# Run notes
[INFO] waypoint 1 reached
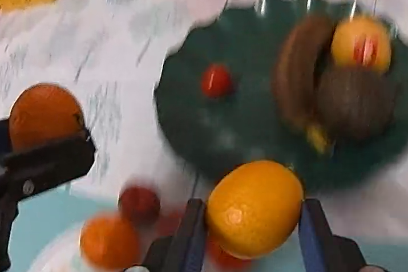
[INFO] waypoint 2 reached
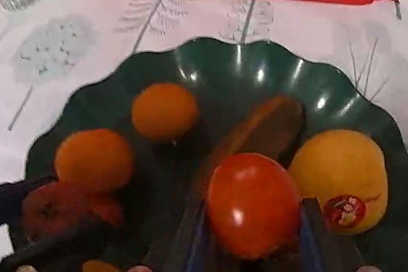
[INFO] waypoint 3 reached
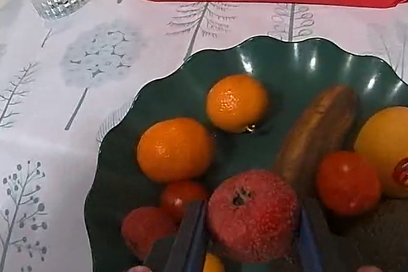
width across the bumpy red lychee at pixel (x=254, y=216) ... 3.1 cm
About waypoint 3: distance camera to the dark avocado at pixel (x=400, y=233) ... 14.3 cm
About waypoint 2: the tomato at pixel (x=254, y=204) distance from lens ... 10.7 cm
